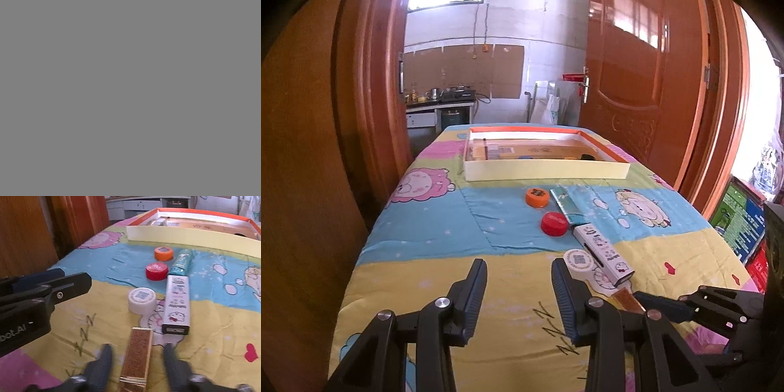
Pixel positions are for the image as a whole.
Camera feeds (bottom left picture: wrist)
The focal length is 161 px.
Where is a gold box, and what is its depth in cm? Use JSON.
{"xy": [135, 365], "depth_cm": 10.3}
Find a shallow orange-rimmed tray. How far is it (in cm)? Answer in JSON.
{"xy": [198, 244], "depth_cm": 26.6}
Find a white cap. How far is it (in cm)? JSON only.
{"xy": [142, 300], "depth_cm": 15.7}
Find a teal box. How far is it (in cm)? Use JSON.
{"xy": [182, 261], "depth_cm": 20.9}
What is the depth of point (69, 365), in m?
0.123
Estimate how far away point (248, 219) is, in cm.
33.9
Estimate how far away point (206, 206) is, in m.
1.684
